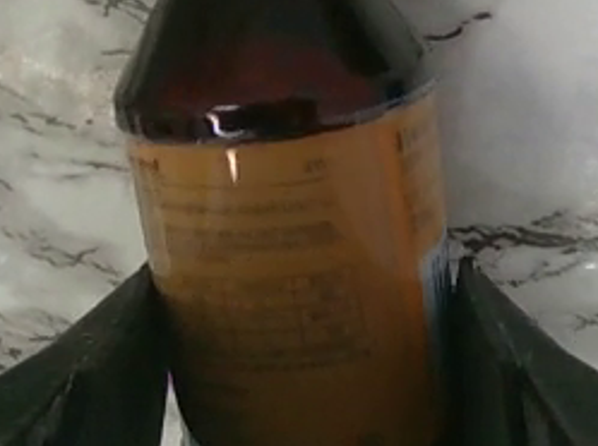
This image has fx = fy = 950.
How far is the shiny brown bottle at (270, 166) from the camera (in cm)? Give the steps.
True span ≈ 4.1 cm
Opposite edges: (136, 194), (435, 133)
Span in the image = √((435 - 136)² + (194 - 133)²) = 305 px
Distance = focal length · true span / span in the image = 950 · 4.1 / 305 = 12.8 cm
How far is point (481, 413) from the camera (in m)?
0.112
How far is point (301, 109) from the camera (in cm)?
11.4
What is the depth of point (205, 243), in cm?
12.0
